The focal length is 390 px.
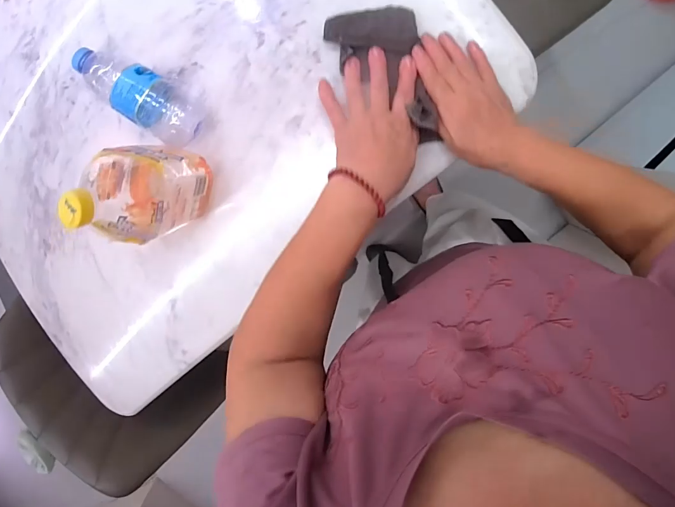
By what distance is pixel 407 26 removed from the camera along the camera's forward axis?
0.356 meters

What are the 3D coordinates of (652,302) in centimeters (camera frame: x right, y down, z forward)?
(18.2, 3.2, 17.2)

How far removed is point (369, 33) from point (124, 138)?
338mm

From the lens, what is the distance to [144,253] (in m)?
0.483

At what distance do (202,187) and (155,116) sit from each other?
9.7 cm

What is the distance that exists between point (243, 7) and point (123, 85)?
167 millimetres

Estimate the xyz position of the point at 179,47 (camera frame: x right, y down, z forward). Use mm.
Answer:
(-206, -249, 410)

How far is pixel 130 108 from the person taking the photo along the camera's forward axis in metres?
0.372

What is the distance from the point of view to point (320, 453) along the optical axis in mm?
229

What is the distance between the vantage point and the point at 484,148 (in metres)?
0.362

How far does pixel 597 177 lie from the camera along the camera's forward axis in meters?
0.293

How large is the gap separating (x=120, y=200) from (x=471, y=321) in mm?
384

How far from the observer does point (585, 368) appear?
0.548 ft

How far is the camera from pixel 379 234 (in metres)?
1.227

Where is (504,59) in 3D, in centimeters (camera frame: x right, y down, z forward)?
(18.2, -22.0, 37.2)

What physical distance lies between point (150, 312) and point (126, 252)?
0.089 meters

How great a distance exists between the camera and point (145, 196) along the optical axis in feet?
1.474
